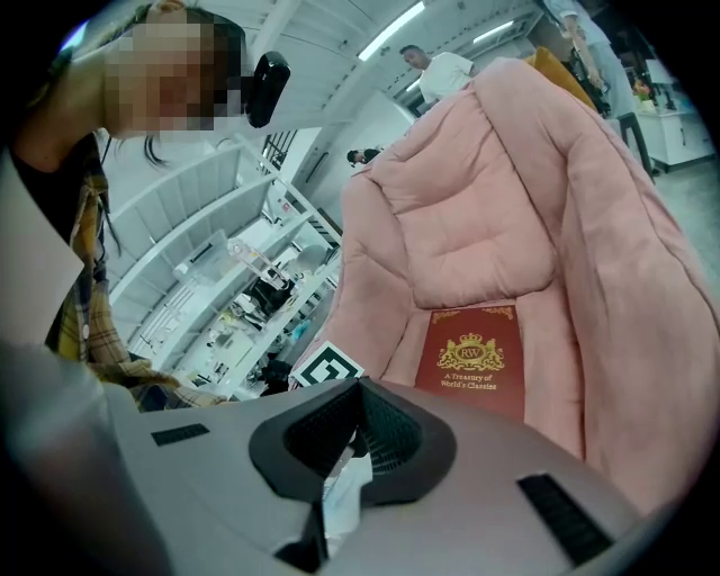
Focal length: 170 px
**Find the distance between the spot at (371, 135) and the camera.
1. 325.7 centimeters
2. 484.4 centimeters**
1. 325.7 centimeters

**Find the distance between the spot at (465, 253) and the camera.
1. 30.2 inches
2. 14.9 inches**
2. 14.9 inches

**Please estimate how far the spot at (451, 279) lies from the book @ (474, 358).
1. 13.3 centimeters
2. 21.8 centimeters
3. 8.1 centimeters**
2. 21.8 centimeters

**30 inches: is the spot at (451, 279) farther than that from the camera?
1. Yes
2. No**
2. No

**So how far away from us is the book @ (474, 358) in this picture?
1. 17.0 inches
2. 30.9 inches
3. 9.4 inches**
3. 9.4 inches

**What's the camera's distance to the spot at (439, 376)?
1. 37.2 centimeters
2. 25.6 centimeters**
2. 25.6 centimeters

